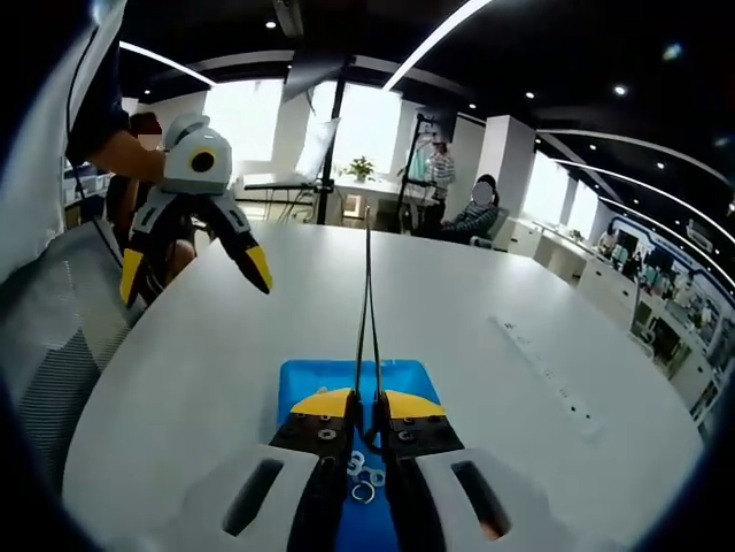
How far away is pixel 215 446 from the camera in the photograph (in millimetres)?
135

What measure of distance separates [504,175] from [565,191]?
2.095 meters

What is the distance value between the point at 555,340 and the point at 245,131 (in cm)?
453.1

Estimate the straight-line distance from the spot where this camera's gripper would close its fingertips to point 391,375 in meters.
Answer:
0.085

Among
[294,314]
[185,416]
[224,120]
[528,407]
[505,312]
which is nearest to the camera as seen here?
[185,416]

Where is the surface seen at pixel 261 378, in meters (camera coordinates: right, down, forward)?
(-0.110, 0.099, 0.216)

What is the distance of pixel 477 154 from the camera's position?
376.5cm

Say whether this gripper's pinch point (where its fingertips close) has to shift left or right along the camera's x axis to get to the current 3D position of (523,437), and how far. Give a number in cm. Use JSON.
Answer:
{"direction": "right", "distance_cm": 16.2}

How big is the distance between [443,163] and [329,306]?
1.977 m

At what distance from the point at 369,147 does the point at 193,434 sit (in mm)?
4211

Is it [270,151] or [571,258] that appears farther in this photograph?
[270,151]

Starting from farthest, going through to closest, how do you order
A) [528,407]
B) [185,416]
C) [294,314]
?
[294,314], [528,407], [185,416]

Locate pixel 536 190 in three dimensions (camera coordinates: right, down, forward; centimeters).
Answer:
(328.1, -179.7, 368.5)

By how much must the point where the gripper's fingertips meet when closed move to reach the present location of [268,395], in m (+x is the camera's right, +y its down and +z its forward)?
(-0.102, 0.047, 0.076)

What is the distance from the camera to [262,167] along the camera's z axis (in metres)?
3.492

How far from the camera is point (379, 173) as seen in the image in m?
3.808

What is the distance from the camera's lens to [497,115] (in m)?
3.135

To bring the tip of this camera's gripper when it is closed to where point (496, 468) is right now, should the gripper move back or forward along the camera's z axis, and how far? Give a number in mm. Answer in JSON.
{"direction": "back", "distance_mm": 81}

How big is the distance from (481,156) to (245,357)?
469.5cm

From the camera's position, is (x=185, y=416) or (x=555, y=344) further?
(x=555, y=344)

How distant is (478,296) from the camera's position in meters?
0.479

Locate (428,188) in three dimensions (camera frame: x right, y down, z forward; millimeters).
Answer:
(568, -899, 2156)

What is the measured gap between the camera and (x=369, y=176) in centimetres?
306.7

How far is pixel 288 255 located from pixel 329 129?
0.556m

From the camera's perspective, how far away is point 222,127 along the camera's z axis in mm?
2946

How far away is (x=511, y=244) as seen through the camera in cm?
315.3

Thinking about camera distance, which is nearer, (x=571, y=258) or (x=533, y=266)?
(x=533, y=266)
